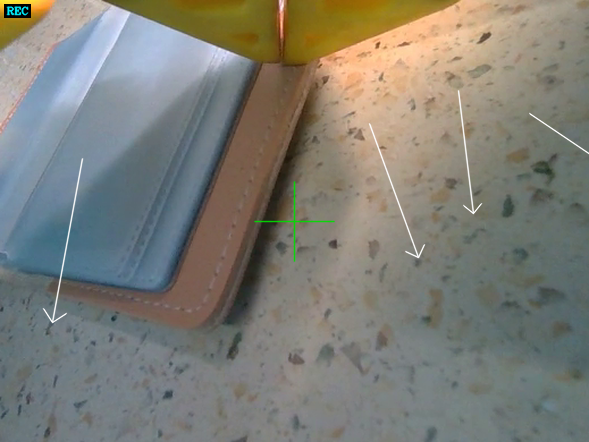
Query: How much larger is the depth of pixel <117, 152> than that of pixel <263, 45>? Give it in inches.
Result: 1.1 inches
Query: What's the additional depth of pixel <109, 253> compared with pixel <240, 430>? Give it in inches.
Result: 1.0 inches
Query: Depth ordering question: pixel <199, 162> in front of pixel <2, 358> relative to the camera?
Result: Yep
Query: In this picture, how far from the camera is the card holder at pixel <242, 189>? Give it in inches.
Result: 3.1 inches
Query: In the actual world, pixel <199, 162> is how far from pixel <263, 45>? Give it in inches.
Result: 1.0 inches
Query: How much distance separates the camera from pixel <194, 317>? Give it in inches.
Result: 2.9 inches
